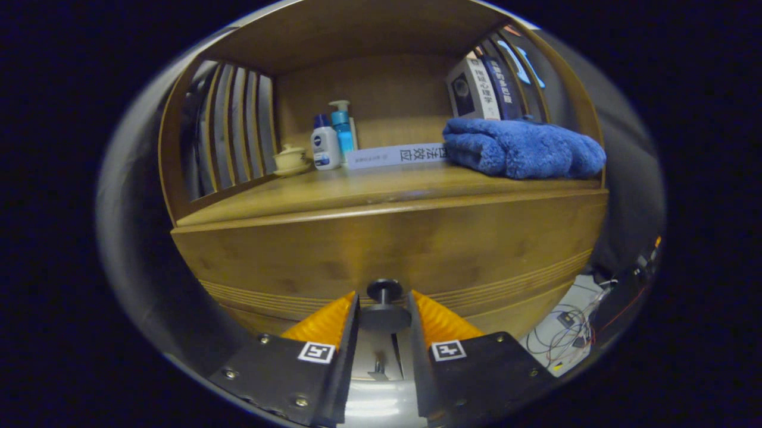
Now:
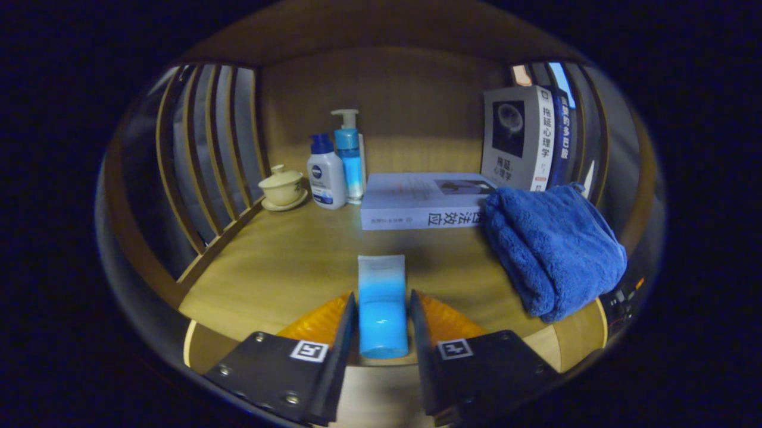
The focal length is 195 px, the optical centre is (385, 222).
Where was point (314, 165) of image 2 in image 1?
[315, 136]
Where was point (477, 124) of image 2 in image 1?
[445, 104]
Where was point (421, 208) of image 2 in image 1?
[393, 147]
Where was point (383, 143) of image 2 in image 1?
[371, 126]
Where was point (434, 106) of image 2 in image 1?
[407, 95]
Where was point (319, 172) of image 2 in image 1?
[319, 140]
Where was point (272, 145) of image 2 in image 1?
[285, 134]
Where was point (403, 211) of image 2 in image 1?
[379, 150]
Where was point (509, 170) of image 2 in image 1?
hidden
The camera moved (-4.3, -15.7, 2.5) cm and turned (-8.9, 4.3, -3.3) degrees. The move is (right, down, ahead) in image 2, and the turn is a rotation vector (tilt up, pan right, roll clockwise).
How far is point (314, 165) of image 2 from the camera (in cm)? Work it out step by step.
Match in image 1: (315, 136)
Lens distortion: too large to triangulate
Estimated depth ~ 26.6 cm
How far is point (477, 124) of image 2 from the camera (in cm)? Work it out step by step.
Match in image 1: (445, 104)
Lens distortion: too large to triangulate
Estimated depth ~ 31.4 cm
